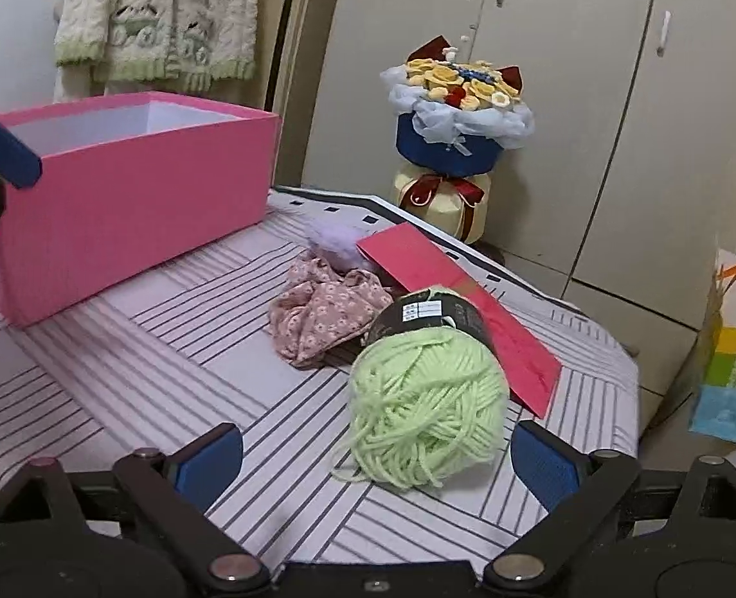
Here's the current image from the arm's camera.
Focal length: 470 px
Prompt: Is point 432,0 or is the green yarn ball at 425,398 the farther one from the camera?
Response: point 432,0

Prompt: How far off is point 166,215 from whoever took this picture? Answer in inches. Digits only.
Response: 13.8

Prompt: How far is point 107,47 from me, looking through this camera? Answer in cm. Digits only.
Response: 88.6

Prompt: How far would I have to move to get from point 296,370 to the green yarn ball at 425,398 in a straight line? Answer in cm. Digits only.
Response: 11.5

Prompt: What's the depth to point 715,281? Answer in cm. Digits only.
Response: 58.7

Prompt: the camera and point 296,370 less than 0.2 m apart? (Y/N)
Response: N.

